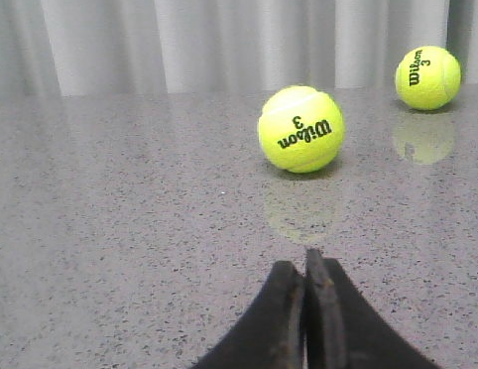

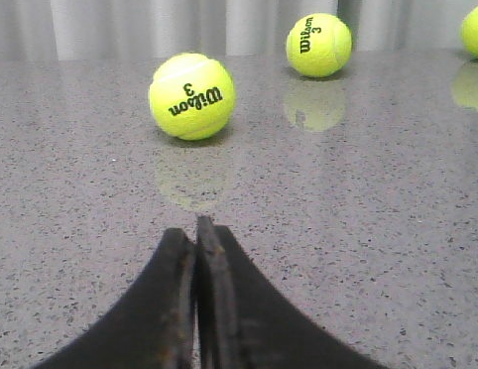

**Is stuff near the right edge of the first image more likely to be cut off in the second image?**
no

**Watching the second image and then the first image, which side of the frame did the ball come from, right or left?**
left

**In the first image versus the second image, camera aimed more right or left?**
left

